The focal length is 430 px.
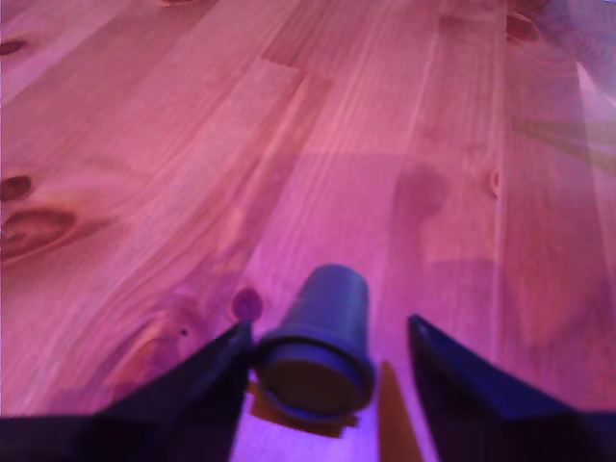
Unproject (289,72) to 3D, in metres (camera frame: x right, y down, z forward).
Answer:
(-0.012, -0.092, 0.248)

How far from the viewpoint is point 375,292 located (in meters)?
0.17

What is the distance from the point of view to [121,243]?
167 millimetres

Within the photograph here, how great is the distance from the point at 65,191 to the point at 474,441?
174 mm

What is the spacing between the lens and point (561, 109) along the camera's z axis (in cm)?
25.2

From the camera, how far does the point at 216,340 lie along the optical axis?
0.368 feet

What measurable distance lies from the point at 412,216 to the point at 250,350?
102mm

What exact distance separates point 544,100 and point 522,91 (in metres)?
0.01

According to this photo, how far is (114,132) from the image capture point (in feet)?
0.67

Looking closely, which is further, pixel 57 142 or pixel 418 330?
pixel 57 142

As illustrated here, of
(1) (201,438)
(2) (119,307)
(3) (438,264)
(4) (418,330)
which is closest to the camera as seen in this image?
(1) (201,438)

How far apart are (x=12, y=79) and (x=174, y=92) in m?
0.08

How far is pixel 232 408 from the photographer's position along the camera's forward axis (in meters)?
0.11

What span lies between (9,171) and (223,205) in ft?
0.30

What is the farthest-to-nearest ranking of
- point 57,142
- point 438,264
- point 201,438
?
point 57,142 → point 438,264 → point 201,438

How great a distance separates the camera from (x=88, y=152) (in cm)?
19.5

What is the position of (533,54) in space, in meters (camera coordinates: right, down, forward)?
(0.146, -0.119, 0.287)

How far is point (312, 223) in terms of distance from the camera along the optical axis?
0.598 feet

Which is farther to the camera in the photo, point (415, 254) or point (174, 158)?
point (174, 158)

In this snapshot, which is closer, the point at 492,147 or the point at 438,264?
the point at 438,264

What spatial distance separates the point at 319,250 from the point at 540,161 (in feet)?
0.43

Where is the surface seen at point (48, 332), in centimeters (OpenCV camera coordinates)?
(-8.6, 3.2, 14.3)

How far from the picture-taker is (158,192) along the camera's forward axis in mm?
184
